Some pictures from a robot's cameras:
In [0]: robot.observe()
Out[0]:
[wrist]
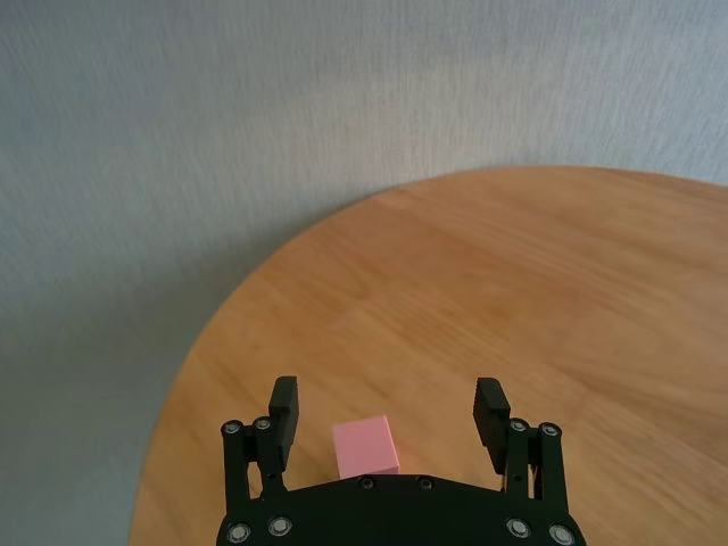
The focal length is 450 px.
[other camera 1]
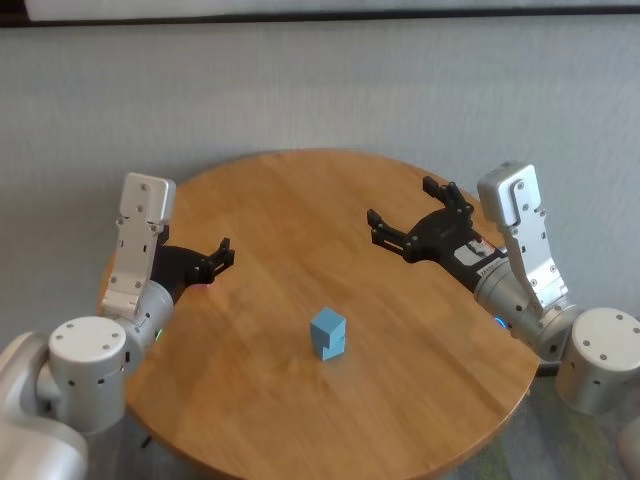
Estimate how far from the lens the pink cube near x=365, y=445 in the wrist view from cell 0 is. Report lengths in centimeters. Approx. 22.9 cm.
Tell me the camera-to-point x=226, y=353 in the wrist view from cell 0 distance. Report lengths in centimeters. Approx. 32.5 cm.
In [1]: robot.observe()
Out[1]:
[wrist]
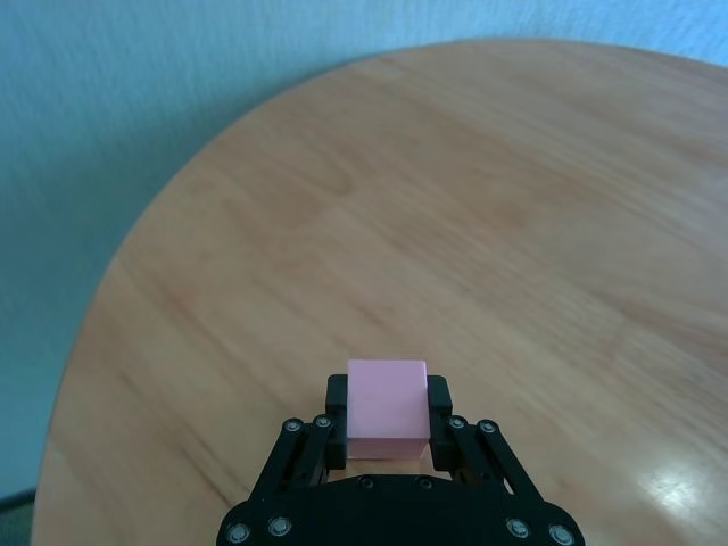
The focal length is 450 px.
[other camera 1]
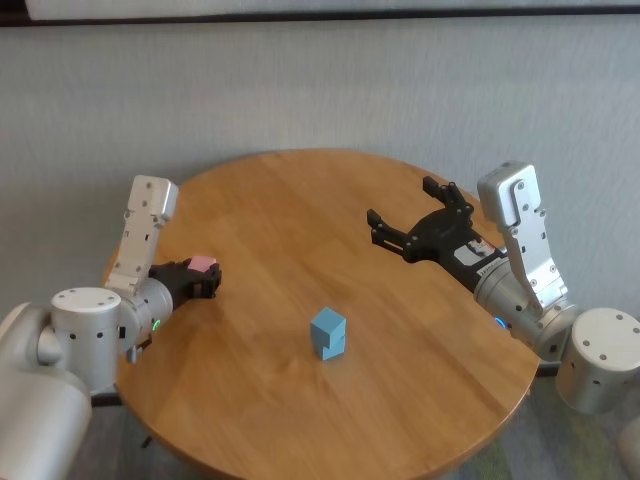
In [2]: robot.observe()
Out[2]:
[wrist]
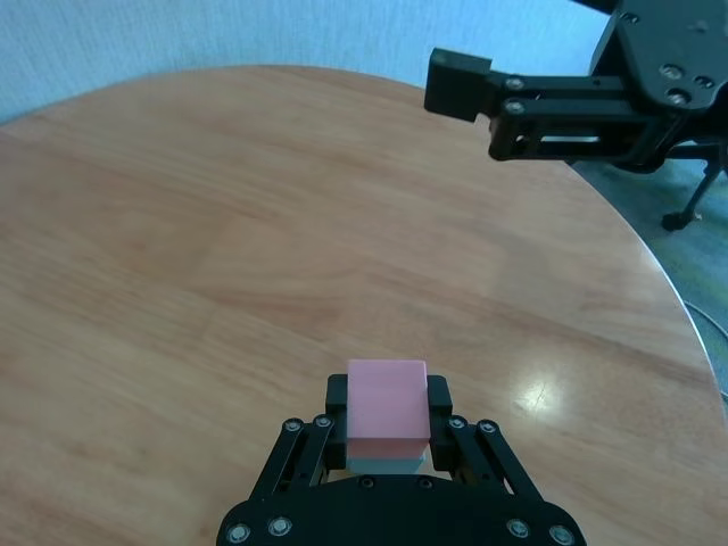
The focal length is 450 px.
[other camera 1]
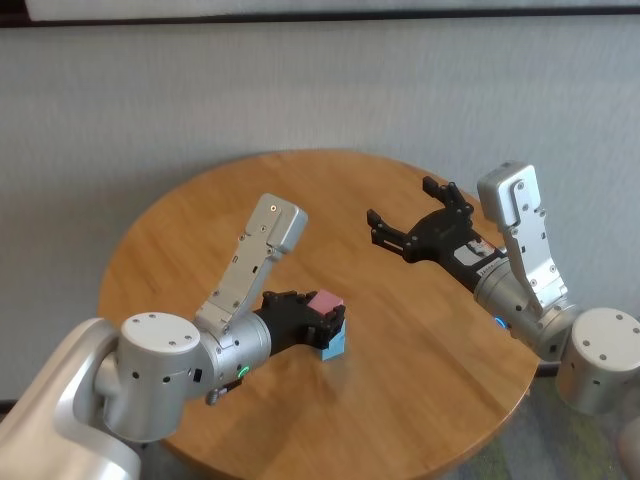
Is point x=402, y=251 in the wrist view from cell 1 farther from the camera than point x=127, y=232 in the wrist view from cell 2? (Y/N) N.
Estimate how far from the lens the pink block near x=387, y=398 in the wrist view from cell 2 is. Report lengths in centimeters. Approx. 15.9 cm.
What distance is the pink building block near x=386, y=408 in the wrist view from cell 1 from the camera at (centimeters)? Approx. 15.6 cm.
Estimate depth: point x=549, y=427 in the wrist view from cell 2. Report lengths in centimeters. Approx. 25.2 cm.
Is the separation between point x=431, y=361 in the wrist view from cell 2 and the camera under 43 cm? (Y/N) Y.
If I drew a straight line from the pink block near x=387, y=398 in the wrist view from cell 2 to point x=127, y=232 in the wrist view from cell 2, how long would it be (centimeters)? Approx. 25.2 cm.
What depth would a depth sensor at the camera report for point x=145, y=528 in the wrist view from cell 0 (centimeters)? Approx. 23.5 cm.
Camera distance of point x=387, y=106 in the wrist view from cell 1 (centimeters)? Approx. 33.3 cm.
